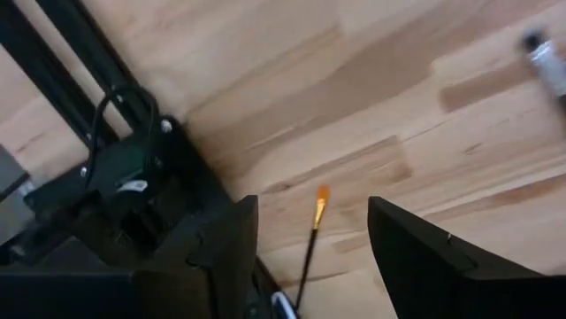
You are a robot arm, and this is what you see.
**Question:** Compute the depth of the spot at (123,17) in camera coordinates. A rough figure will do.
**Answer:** 23 centimetres

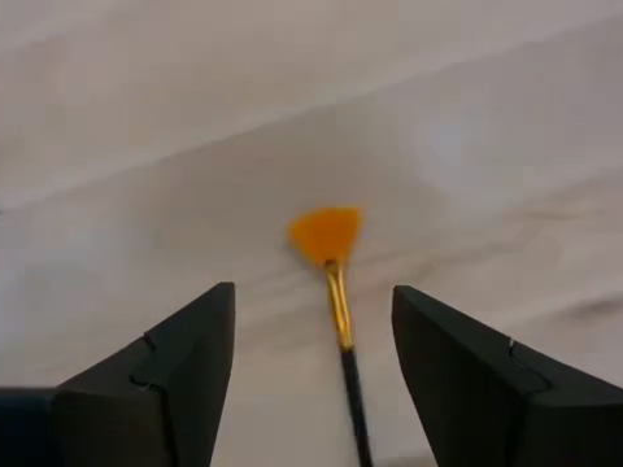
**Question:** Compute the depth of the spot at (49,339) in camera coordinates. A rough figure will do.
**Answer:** 14 centimetres

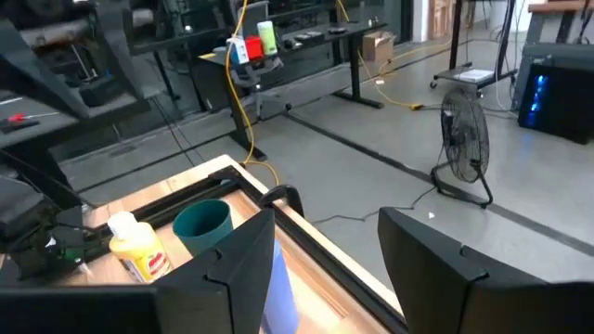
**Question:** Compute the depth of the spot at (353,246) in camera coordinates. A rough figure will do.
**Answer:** 159 centimetres

